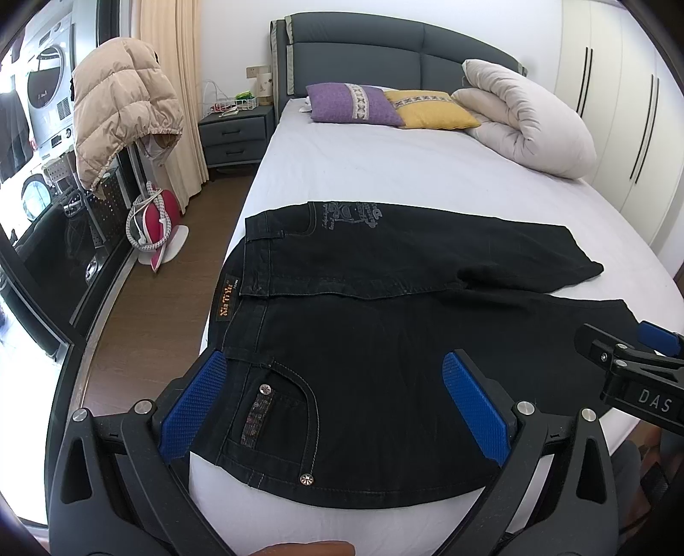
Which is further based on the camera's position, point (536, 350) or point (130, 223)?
point (130, 223)

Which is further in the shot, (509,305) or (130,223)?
(130,223)

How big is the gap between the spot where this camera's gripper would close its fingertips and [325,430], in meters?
0.114

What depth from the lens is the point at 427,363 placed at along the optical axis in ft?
0.820

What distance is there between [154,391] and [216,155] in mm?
1562

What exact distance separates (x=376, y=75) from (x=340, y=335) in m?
2.041

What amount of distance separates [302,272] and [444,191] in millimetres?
405

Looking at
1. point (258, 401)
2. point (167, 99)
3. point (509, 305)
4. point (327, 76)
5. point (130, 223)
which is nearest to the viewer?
point (258, 401)

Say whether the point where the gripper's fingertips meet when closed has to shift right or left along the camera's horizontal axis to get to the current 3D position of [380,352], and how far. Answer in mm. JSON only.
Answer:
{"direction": "right", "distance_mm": 43}

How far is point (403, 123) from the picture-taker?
1.144 meters

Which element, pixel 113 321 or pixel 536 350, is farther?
pixel 113 321

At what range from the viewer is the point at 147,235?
101.9 centimetres

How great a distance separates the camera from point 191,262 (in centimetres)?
118.2

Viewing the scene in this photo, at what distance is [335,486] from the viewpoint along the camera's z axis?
165 mm

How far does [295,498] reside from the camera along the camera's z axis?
156 mm

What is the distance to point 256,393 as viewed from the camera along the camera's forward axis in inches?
8.47

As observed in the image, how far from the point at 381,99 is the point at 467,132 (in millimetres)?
532

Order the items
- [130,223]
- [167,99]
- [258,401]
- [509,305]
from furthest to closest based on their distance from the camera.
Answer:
[130,223]
[167,99]
[509,305]
[258,401]

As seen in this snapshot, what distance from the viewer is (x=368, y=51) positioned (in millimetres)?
1402

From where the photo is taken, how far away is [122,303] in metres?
0.974

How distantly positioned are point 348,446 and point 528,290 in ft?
1.080

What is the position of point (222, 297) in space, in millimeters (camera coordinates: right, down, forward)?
(-134, 19, 290)

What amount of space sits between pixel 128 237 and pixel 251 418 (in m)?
1.284

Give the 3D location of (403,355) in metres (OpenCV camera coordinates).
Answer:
(0.066, 0.075, 0.257)

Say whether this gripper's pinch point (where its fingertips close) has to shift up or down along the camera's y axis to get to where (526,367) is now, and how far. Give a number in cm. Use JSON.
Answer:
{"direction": "down", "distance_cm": 6.7}

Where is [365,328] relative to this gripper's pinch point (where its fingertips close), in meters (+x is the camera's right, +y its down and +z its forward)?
(0.029, 0.015, 0.147)

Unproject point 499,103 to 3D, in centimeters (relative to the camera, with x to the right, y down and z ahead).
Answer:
(84.0, -92.5, 96.8)
